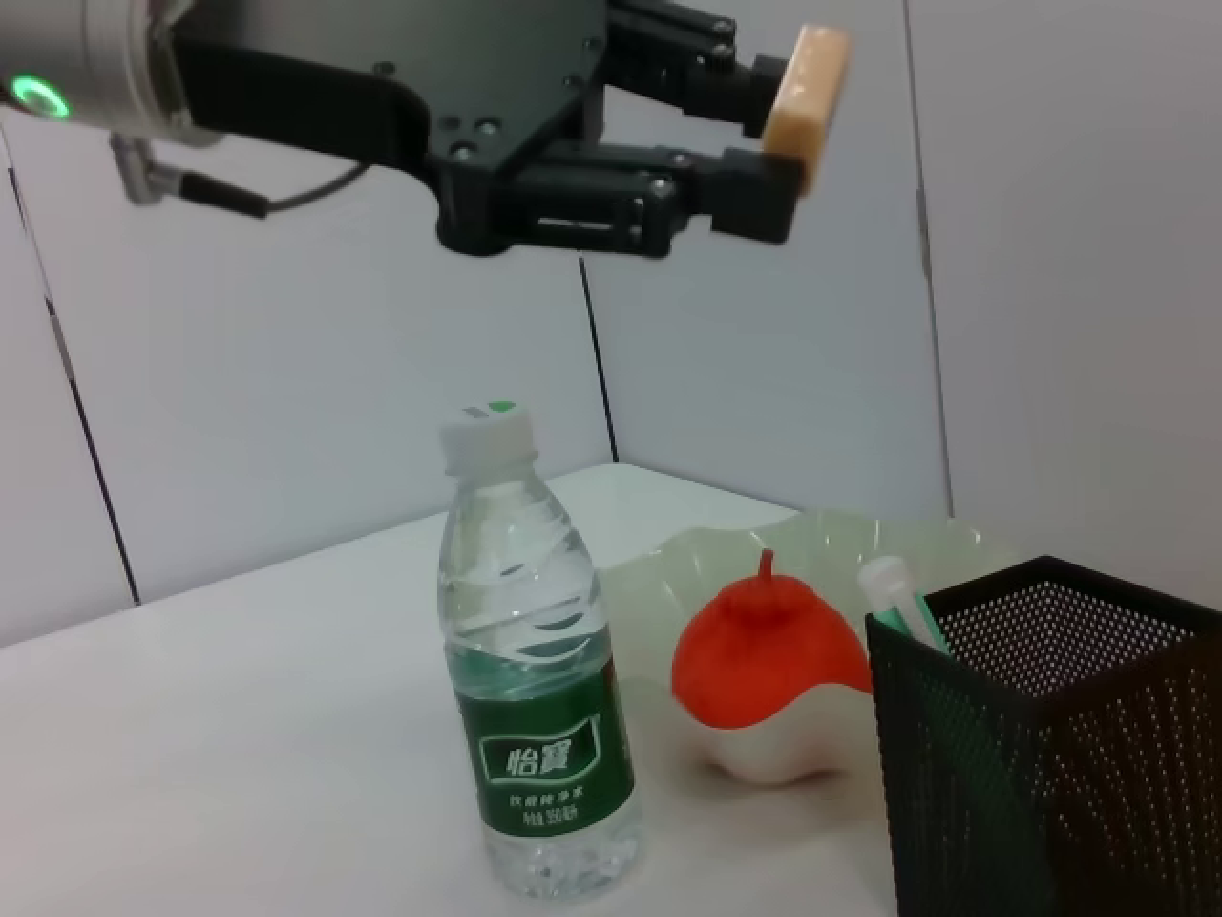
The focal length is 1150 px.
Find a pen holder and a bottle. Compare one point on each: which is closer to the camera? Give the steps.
Pen holder: pixel (1054, 749), depth ~ 29.1 cm
Bottle: pixel (524, 621), depth ~ 39.5 cm
Comparison: 29.1 < 39.5
Closer: pen holder
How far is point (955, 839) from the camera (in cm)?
33.1
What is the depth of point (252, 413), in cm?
86.8
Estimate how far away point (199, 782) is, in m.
0.56
